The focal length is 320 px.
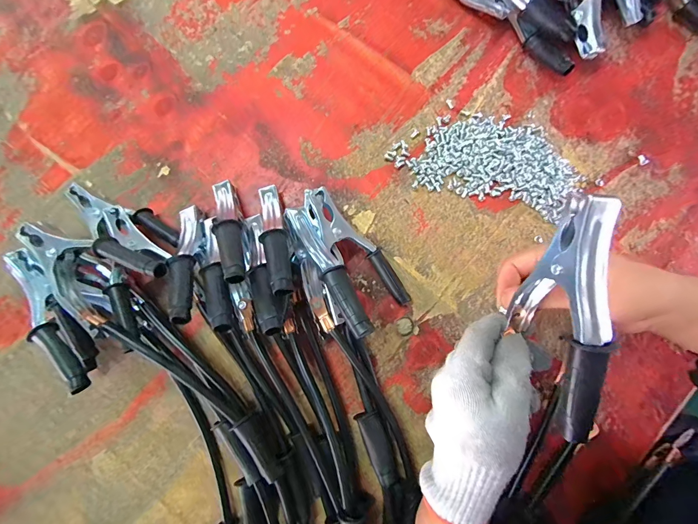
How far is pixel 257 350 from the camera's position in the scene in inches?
12.53

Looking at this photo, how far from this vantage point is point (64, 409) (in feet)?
1.093

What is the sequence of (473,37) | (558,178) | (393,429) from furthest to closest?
(473,37) > (558,178) > (393,429)

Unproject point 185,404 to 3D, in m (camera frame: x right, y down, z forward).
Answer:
(-0.169, 0.148, 0.327)

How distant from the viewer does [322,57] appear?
1.268 feet

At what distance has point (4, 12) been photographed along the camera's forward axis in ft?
1.327

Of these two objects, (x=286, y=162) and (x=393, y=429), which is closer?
(x=393, y=429)

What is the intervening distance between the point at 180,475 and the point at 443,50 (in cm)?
55.6

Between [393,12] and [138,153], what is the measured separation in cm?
35.5

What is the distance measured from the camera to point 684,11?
37.1cm

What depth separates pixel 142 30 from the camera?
15.61 inches

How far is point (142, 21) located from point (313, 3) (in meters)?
0.216

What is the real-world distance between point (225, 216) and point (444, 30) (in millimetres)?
347

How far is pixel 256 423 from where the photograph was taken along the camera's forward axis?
30.2cm

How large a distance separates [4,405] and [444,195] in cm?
52.2

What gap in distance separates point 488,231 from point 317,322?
21.0 centimetres

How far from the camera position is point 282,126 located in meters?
0.373

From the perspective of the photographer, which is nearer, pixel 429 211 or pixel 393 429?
pixel 393 429

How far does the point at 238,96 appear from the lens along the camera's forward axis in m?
0.381

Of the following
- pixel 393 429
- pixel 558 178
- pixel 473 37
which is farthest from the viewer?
pixel 473 37

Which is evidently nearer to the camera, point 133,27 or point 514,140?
point 514,140

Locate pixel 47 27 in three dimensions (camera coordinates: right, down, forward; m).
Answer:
(-0.382, -0.297, 0.400)

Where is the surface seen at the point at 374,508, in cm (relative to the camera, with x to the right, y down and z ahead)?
(2.5, 23.8, 30.5)
